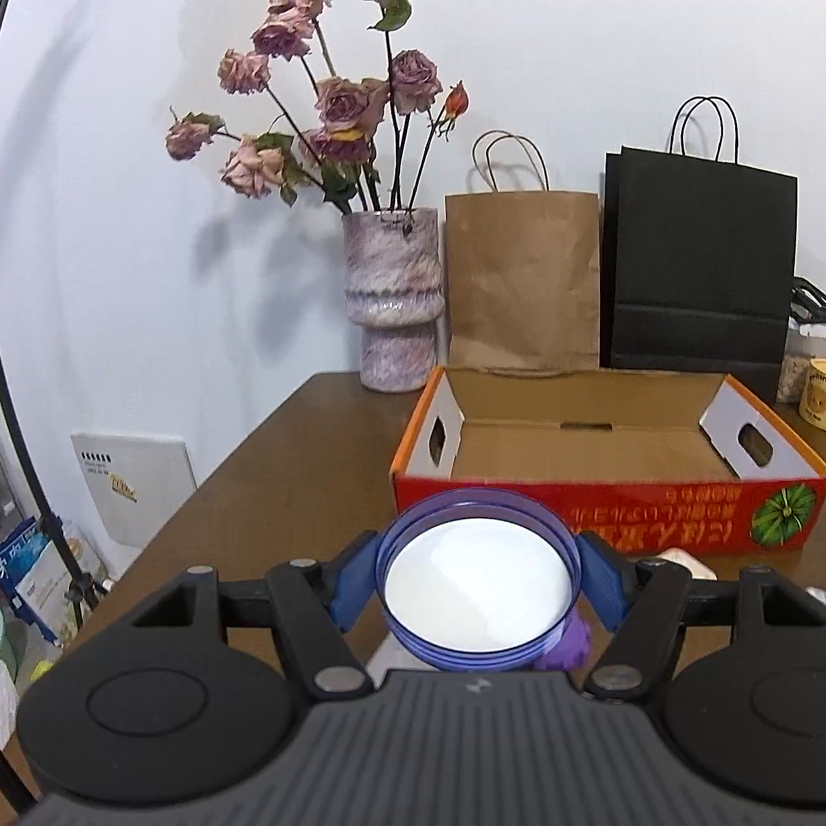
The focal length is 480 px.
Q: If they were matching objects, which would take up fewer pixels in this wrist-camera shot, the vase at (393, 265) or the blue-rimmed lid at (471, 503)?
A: The vase
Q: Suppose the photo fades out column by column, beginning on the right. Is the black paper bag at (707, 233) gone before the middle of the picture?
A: Yes
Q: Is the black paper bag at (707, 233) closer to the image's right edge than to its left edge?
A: Yes
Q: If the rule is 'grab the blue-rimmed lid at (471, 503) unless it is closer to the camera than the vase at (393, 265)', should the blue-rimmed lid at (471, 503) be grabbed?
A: No
